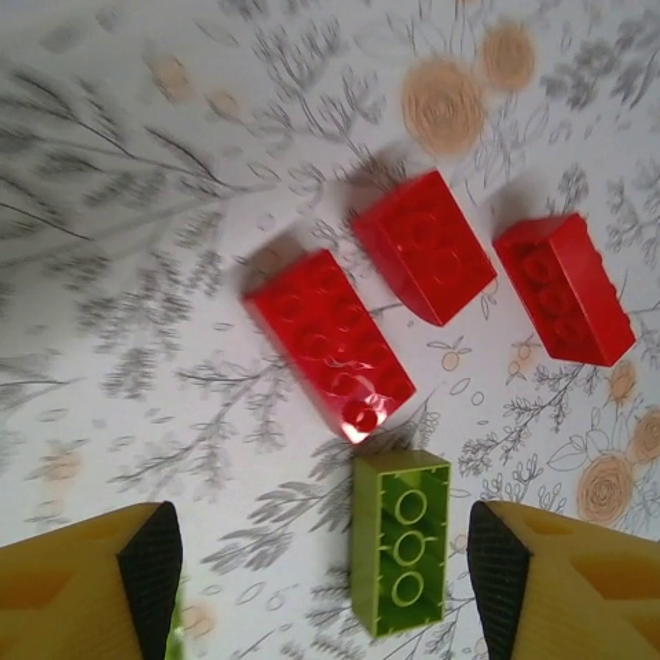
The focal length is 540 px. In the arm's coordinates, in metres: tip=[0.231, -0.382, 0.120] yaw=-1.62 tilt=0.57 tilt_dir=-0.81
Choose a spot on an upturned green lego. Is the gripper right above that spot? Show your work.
Upturned green lego: at (400, 539)
Spot straight below the gripper: (204, 419)
Offset right in the picture ~ 0.066 m
Offset up in the picture ~ -0.048 m
Picture right, in the arm's axes = (cos(yaw), sin(yaw)) = (cos(-1.62), sin(-1.62)) = (-0.049, -0.999)
Picture up, in the arm's axes = (-sin(yaw), cos(yaw)) = (0.999, -0.049)
Move = offset right * picture right + offset up * picture up = 0.066 * (-0.049, -0.999) + (-0.048) * (0.999, -0.049) = (-0.051, -0.064) m
Goal = tip + move = (0.231, -0.382) + (-0.051, -0.064) = (0.180, -0.446) m
Distance to move = sqrt((-0.051)**2 + (-0.064)**2) = 0.082 m
Lined up (within 0.02 m)? 0.082 >= 0.02, so no
